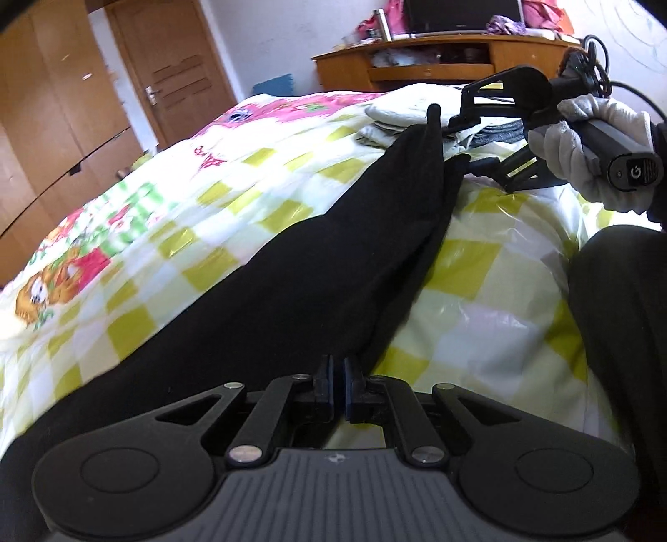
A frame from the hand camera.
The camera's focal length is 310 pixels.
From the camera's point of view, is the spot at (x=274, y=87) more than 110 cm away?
yes

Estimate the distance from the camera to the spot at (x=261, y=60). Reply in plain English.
Seen from the camera, the spot at (x=261, y=60) lies at a depth of 212.3 cm.

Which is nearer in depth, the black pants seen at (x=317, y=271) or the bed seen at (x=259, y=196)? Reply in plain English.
Between the black pants seen at (x=317, y=271) and the bed seen at (x=259, y=196), the lens is nearest to the black pants.

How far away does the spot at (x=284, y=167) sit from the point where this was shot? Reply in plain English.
Along the camera's viewing axis, the spot at (x=284, y=167) is 46.3 cm out.

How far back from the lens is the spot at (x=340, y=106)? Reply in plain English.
From the viewpoint of this photo, the spot at (x=340, y=106) is 78.7 cm away.

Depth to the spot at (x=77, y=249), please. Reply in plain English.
Measured from the camera, the spot at (x=77, y=249) is 52.3 cm away.

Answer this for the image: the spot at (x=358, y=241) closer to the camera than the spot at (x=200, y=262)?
yes

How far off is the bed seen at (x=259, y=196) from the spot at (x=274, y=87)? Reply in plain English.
The distance of the spot at (x=274, y=87) from the bed seen at (x=259, y=196) is about 239.9 cm.

